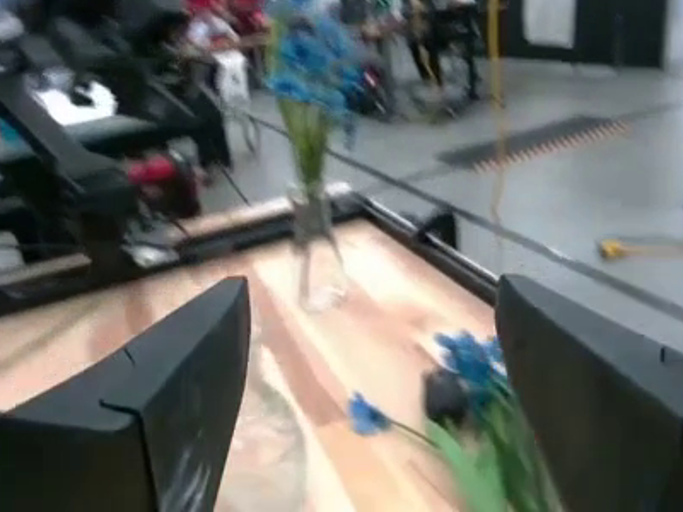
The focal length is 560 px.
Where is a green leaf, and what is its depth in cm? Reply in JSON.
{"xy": [458, 458], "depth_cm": 37.9}
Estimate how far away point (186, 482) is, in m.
0.070
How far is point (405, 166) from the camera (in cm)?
431.6
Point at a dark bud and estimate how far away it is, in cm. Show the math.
Position in the image: (443, 386)
Endpoints: (424, 396), (467, 396)
Apparent size = 467 − 424 = 43 px
Actual size ≈ 3.2 cm
Depth = focal length × actual size / apparent size = 560 × 3.2 / 43 = 41.7 cm
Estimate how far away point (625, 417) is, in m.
0.068
